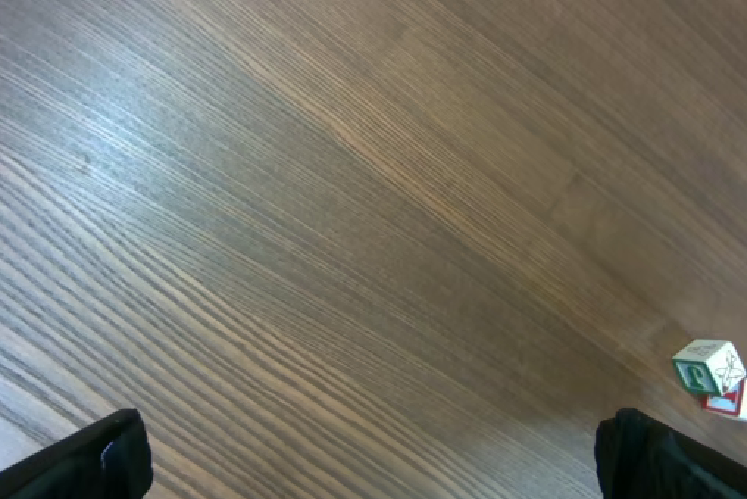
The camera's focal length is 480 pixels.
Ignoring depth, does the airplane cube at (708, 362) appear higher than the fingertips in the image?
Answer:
yes
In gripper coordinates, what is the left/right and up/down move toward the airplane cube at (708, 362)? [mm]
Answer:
right by 238 mm, then down by 142 mm
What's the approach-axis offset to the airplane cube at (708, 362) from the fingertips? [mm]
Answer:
208 mm
